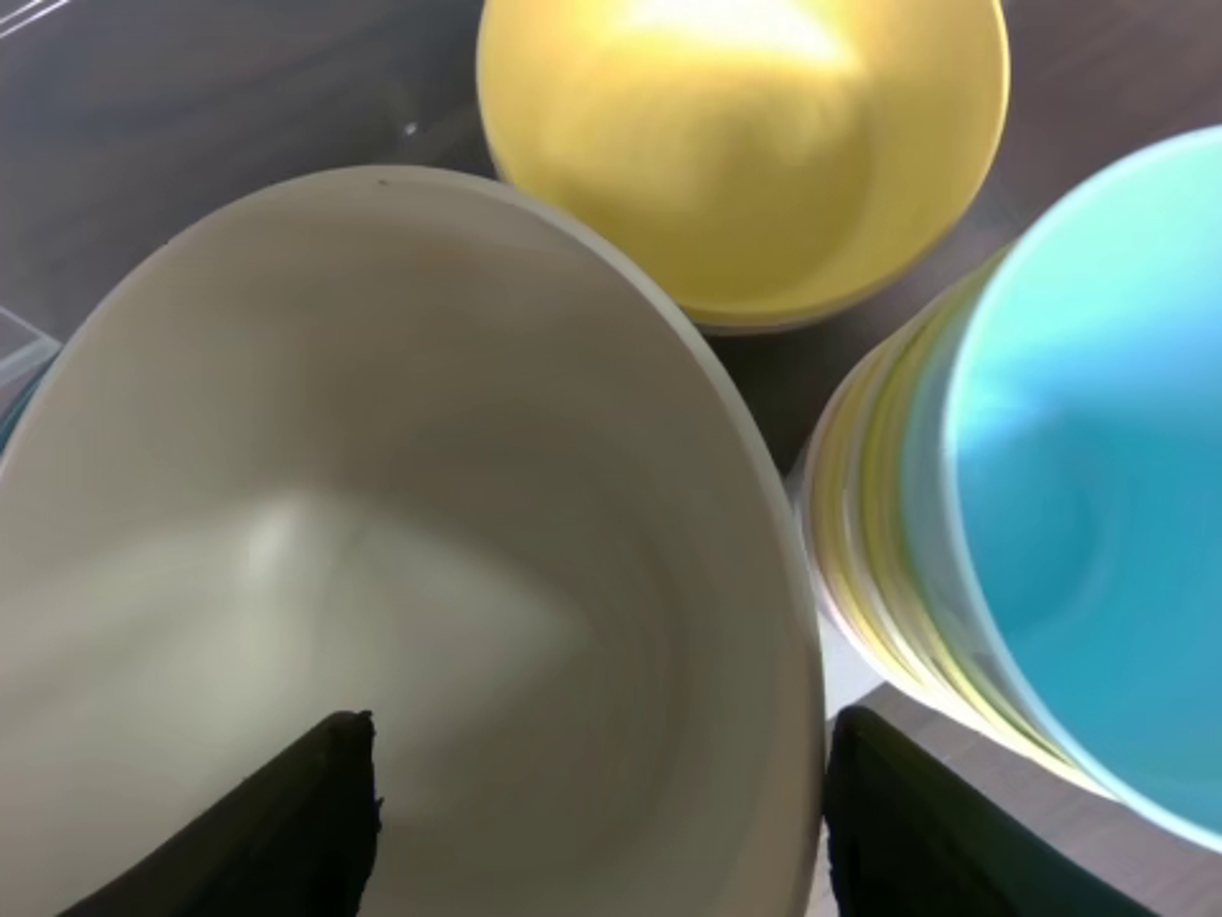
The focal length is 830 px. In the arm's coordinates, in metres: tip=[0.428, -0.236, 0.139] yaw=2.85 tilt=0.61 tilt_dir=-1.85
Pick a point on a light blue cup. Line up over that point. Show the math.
Light blue cup: pixel (1149, 431)
Going straight down, the gripper lands at: (582, 654)
Error right in the picture ≈ 0.100 m
Error up in the picture ≈ 0.047 m
Picture right, in the arm's axes = (cos(yaw), sin(yaw)) = (cos(2.85), sin(2.85)) = (-0.958, 0.287)
Picture up, in the arm's axes = (-sin(yaw), cos(yaw)) = (-0.287, -0.958)
Move = error right · picture right + error up · picture up = 0.100 · (-0.958, 0.287) + 0.047 · (-0.287, -0.958) = (-0.109, -0.016) m
Goal = tip + move = (0.428, -0.236) + (-0.109, -0.016) = (0.319, -0.252) m
Distance to move = √((-0.109)² + (-0.016)²) = 0.110 m
Lined up already (within 0.02 m)? 0.110 ≥ 0.02, so no
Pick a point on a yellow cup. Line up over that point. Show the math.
Yellow cup: pixel (759, 136)
Going straight down, the gripper lands at: (582, 654)
Error right in the picture ≈ 0.046 m
Error up in the picture ≈ 0.138 m
Picture right, in the arm's axes = (cos(yaw), sin(yaw)) = (cos(2.85), sin(2.85)) = (-0.958, 0.287)
Picture up, in the arm's axes = (-sin(yaw), cos(yaw)) = (-0.287, -0.958)
Move = error right · picture right + error up · picture up = 0.046 · (-0.958, 0.287) + 0.138 · (-0.287, -0.958) = (-0.084, -0.119) m
Goal = tip + move = (0.428, -0.236) + (-0.084, -0.119) = (0.344, -0.355) m
Distance to move = √((-0.084)² + (-0.119)²) = 0.146 m
Lined up already (within 0.02 m)? 0.146 ≥ 0.02, so no
